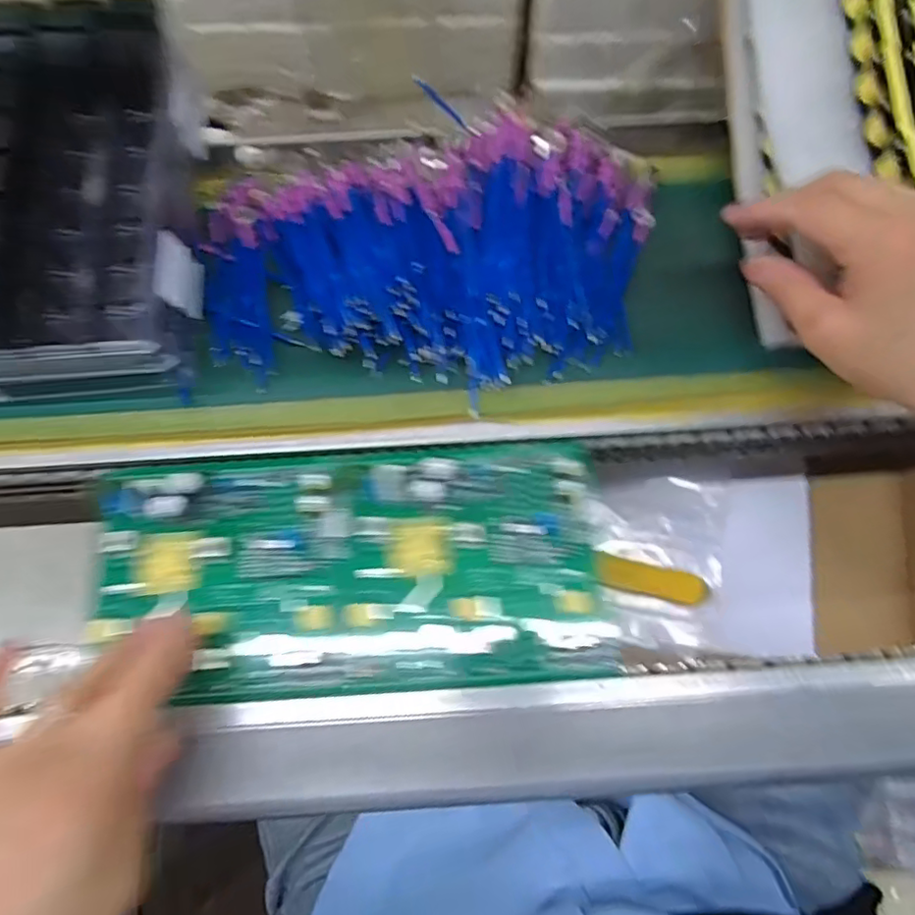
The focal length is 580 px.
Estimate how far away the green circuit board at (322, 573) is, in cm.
29.6
